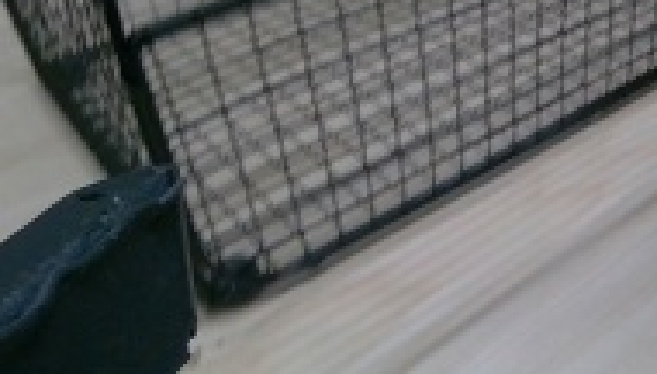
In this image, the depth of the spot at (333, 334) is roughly 24 cm.
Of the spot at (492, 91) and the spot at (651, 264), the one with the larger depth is the spot at (492, 91).
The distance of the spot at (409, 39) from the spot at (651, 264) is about 19 cm.
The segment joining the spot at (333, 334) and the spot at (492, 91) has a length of 15 cm.
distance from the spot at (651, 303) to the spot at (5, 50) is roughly 36 cm
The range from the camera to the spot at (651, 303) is 23 cm.
